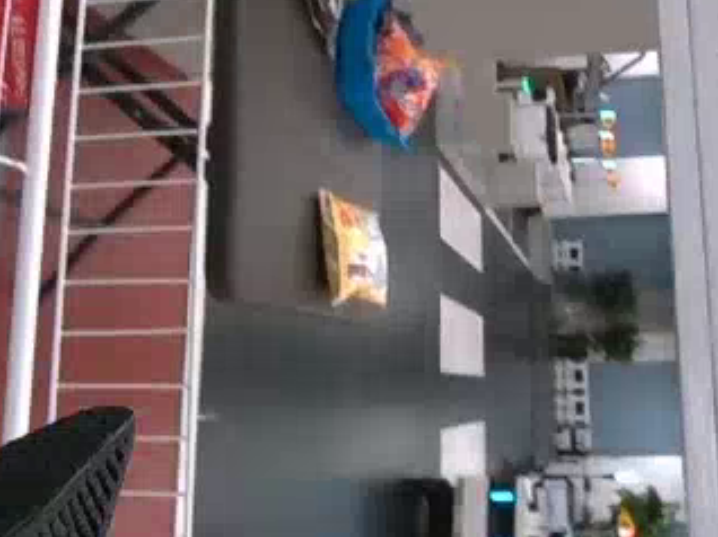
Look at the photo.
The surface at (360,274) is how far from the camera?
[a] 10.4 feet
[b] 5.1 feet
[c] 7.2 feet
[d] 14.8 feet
[b]
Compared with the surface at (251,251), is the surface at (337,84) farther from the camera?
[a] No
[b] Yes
[b]
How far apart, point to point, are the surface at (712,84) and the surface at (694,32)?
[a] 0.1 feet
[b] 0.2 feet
[a]
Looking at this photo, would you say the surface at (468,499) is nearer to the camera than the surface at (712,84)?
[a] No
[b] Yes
[a]
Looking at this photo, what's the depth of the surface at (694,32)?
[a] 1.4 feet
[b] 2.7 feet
[a]
